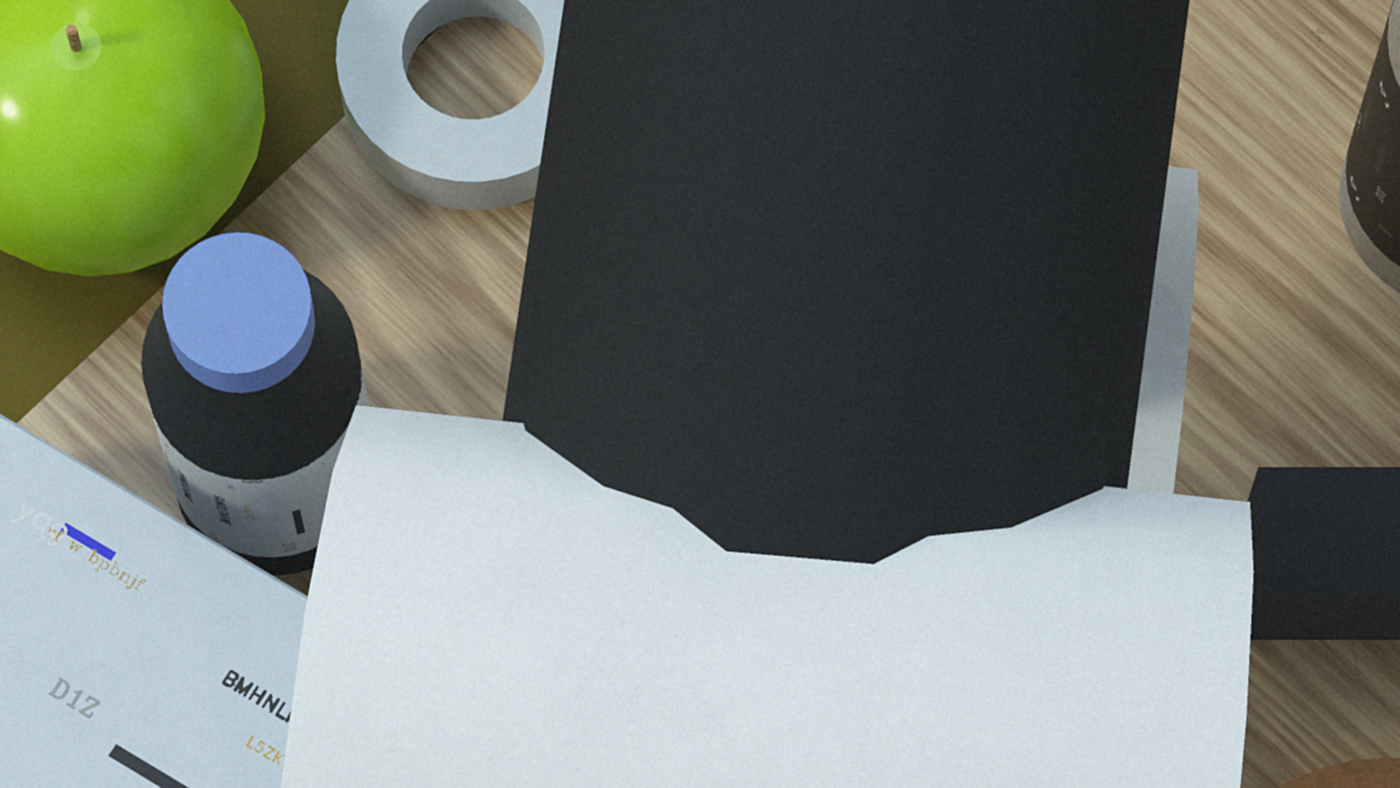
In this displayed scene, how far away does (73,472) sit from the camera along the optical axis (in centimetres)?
124.4

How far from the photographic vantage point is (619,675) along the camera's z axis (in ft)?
2.339

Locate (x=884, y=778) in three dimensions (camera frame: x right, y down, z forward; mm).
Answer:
(22, 46, 709)

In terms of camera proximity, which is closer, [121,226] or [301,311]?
[301,311]

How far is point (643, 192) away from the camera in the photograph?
742 millimetres

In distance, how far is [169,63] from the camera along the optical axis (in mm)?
1280

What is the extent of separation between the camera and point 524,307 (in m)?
0.767

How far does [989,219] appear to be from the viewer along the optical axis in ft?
2.418

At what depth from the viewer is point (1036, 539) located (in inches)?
28.79

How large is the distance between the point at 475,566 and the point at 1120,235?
95 mm

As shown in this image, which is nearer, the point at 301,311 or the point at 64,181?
the point at 301,311

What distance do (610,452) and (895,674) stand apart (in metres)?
0.049

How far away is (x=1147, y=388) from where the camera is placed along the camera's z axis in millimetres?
1108

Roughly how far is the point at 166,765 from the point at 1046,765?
538 millimetres

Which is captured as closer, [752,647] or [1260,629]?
[752,647]

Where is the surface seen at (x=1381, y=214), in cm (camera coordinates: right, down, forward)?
(14.9, -3.9, 130.1)

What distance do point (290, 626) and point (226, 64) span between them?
13.4cm
